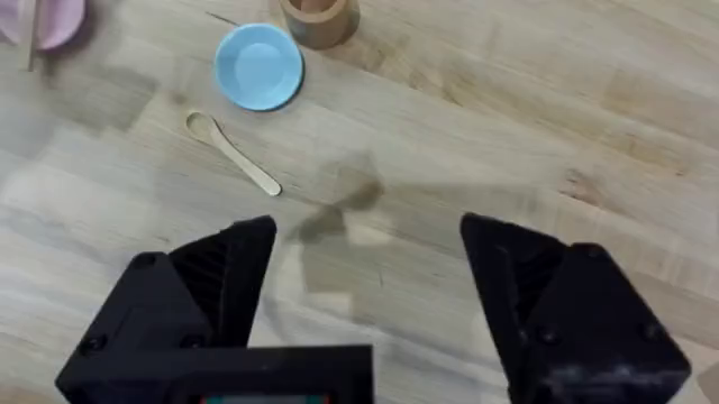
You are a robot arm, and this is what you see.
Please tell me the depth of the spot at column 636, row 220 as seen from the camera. approximately 15.6 inches
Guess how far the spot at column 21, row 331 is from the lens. approximately 14.7 inches
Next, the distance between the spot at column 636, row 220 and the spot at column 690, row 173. approximately 2.8 inches
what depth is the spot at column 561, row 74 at approximately 15.6 inches
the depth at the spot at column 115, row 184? approximately 14.9 inches
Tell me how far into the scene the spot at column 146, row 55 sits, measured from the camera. approximately 15.0 inches
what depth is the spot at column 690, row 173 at approximately 15.7 inches
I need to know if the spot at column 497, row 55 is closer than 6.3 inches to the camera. no
